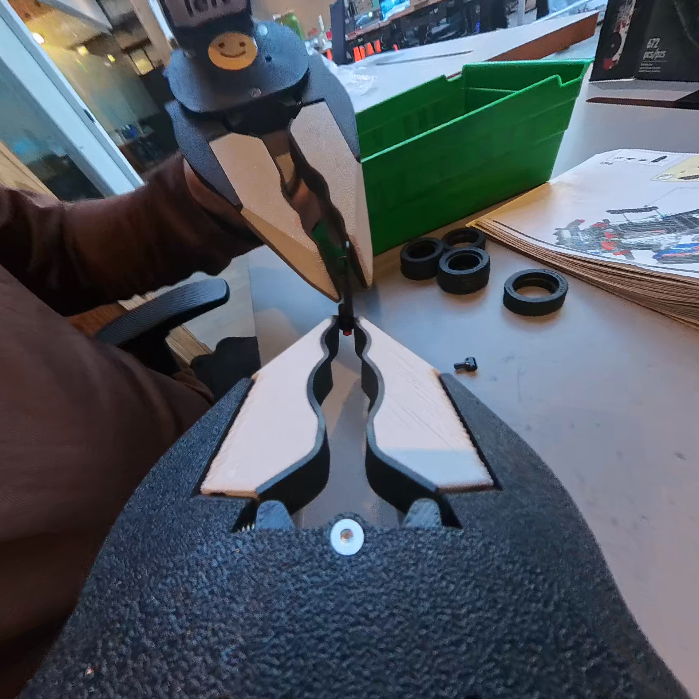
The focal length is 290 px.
### The green bin at (473, 151) and the spot at pixel (687, 197): distance? Use m. Reply in plain English.
Close to 0.175 m.

### What's the depth of the spot at pixel (687, 197) in this frame? Use m. Reply in plain English.
Depth: 0.235 m.

### What's farther from the viewpoint: the chair armrest at (162, 310) or the spot at pixel (475, 407)? Reply in plain English.
It's the chair armrest at (162, 310).

### How far does the camera sit from the spot at pixel (648, 227)? Use m. Reply in plain English.
Around 0.225 m.

### Is it the case that the spot at pixel (86, 259) is closer to the camera than the spot at pixel (544, 347)? Reply YES or NO.
NO.

### For the log: distance between the chair armrest at (162, 310) and the spot at pixel (86, 259)? Use m. Reply in plain English.
Just about 0.150 m.

### the depth at the spot at pixel (463, 139)? Use m. Reply in plain English.
Looks like 0.278 m.

### Which of the spot at pixel (147, 71) and the green bin at (473, 151) is at the front, depth-wise? Reply in plain English.
Looks like the green bin at (473, 151).

